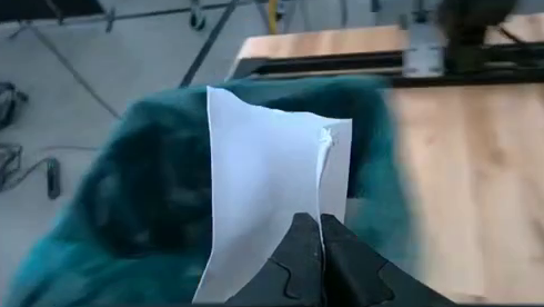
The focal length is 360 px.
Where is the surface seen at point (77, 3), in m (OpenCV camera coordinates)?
(-1.655, -1.267, 3.183)

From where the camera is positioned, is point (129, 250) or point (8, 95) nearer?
point (129, 250)

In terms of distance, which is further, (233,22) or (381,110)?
(233,22)

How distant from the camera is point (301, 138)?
0.459 feet

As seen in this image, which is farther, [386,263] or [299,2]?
[299,2]

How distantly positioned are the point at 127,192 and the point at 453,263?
0.33m

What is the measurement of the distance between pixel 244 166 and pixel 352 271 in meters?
0.09

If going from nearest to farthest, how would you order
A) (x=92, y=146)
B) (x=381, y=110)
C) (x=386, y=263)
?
(x=386, y=263) < (x=381, y=110) < (x=92, y=146)

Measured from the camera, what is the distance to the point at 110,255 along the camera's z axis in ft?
0.74

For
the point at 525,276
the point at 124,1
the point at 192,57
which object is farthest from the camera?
the point at 124,1

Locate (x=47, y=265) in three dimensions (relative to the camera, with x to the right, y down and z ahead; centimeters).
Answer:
(-12.3, 6.1, 19.9)

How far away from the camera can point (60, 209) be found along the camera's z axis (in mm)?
1805

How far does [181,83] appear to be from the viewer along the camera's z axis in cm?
228.4

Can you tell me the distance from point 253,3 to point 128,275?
2.86 metres

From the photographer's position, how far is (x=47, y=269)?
0.20m

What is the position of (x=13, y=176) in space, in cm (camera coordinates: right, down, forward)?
(-146.0, 13.1, 208.4)

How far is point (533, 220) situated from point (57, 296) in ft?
1.43

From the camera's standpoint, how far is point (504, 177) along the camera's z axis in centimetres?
41.4

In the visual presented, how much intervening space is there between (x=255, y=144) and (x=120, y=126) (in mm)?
154

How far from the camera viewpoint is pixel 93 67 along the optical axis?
275.3 centimetres

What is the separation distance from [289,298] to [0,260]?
2073 mm

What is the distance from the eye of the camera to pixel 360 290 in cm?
6.2

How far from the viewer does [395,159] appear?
0.19 metres
